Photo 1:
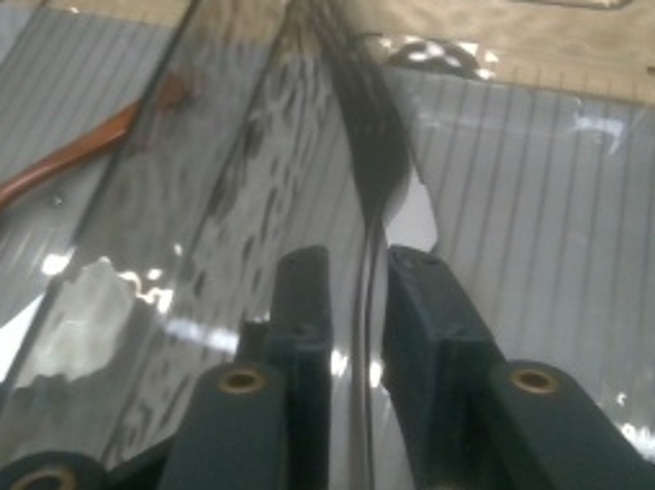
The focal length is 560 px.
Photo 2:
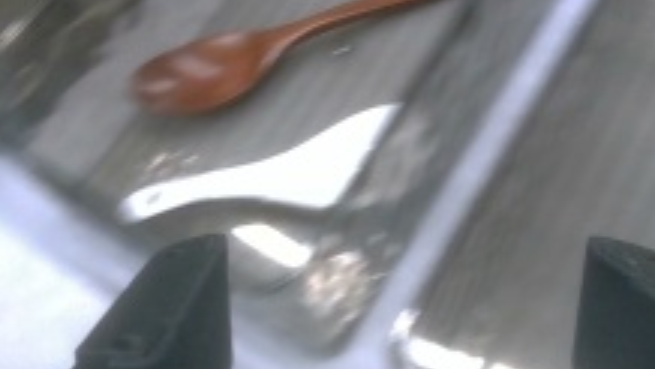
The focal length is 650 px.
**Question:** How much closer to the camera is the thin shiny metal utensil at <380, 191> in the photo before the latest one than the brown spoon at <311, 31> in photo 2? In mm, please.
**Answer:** 68

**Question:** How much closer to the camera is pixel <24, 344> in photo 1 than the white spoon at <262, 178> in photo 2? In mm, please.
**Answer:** 115

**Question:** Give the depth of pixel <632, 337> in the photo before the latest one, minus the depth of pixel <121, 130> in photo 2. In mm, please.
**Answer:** -107

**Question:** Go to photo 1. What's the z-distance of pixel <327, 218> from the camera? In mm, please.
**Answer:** 236

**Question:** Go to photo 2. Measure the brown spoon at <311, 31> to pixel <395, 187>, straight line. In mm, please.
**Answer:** 119

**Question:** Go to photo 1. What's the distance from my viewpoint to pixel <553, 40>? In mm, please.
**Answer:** 249

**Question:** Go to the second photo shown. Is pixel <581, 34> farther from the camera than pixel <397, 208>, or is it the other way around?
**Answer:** pixel <581, 34>

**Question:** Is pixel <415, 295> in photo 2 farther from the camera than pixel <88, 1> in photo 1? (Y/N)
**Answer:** N

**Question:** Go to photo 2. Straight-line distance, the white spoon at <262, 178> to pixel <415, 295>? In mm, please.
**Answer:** 77

